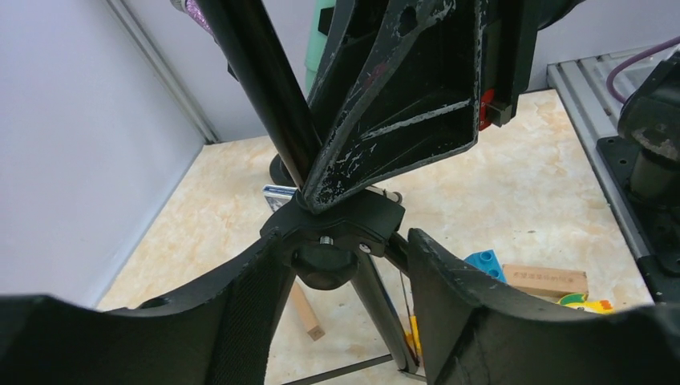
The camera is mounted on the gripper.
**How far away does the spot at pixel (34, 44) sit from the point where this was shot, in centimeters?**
50.8 cm

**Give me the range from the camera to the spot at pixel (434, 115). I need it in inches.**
5.5 in

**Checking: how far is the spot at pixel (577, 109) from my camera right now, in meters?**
0.511 m

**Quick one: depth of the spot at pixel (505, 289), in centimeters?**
8.6 cm

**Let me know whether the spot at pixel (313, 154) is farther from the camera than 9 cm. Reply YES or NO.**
YES

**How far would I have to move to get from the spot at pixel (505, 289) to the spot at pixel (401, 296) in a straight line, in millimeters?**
320 mm

